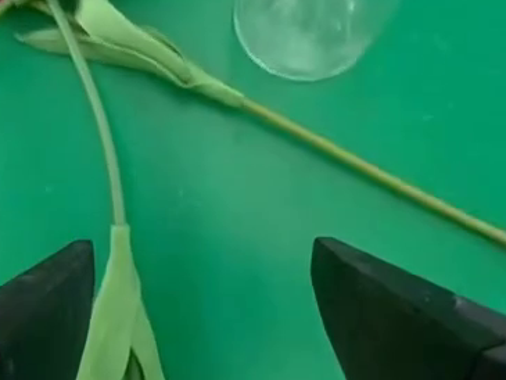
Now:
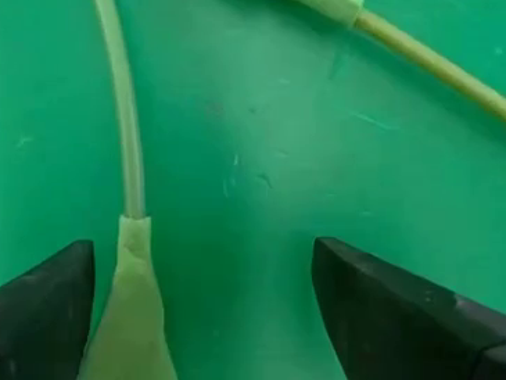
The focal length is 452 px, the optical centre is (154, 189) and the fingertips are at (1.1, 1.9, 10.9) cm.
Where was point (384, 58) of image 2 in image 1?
[263, 127]
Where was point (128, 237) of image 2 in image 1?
[116, 239]
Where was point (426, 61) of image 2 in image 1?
[288, 128]
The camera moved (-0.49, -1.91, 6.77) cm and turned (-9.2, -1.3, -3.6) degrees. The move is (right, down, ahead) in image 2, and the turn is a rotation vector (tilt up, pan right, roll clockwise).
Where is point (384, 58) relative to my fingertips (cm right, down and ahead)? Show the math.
Same point in image 1: (263, 127)
Lens distortion: small
Without the rotation = (263, 127) rotated by (9.2, 1.3, 3.6) degrees = (284, 58)
Shift in x = 284 - 384 = -100 px
Pixels from centre = 284 - 154 = 130 px
Depth = (focal length × move right - pixels from centre × move ahead) / shift = (452 × (-0.49) - 130 × 6.77) / (-100) = (-221.48 - 880.1) / (-100) = -1101.58 / (-100) = 11.0 cm
Right of the camera = (x - centre x) × depth / focal length = (384 - 154) × 11.0 / 452 = 5.6 cm
Down from the camera = (y - centre y) × depth / focal length = (58 - 189) × 11.0 / 452 = -3.2 cm
From the fingertips = (right, down, depth) - fingertips = (5.6, -3.2, 11.0) - (1.1, 1.9, 10.9) = (4.5, -5.1, 0.1) cm
If I closed now, would that point be between the fingertips? no
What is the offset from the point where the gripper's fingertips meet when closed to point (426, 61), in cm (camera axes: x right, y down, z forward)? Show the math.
Same point in image 1: (288, 128)
Lens distortion: small
Without the rotation = (288, 128) rotated by (9.2, 1.3, 3.6) degrees = (310, 60)
Shift in x = 310 - 426 = -116 px
Pixels from centre = 310 - 154 = 156 px
Depth = (focal length × move right - pixels from centre × move ahead) / shift = (452 × (-0.49) - 156 × 6.77) / (-116) = (-221.48 - 1056.12) / (-116) = -1277.6 / (-116) = 11.0 cm
Right of the camera = (x - centre x) × depth / focal length = (426 - 154) × 11.0 / 452 = 6.6 cm
Down from the camera = (y - centre y) × depth / focal length = (61 - 189) × 11.0 / 452 = -3.1 cm
From the fingertips = (right, down, depth) - fingertips = (6.6, -3.1, 11.0) - (1.1, 1.9, 10.9) = (5.5, -5.0, 0.1) cm
If I closed now, would that point be between the fingertips? no
